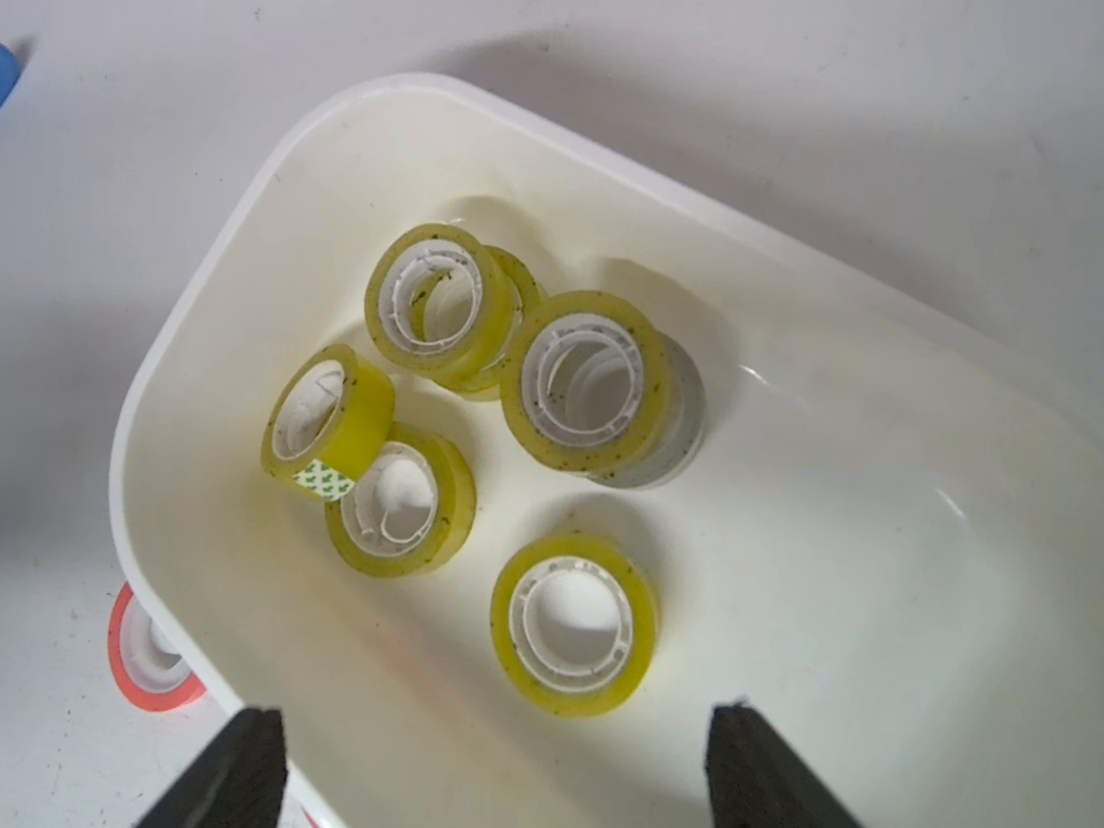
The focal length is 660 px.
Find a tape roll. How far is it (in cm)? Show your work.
Pixel: (575, 604)
Opposite edges: (491, 624), (658, 624)
Size in pixels = 658 − 491 = 167 px
True size ≈ 4.9 cm
Depth = focal length × true size ÷ size in pixels = 660 × 4.9 ÷ 167 = 19.4 cm
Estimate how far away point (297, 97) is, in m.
0.297
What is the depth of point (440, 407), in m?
0.240
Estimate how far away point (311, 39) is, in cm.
30.2
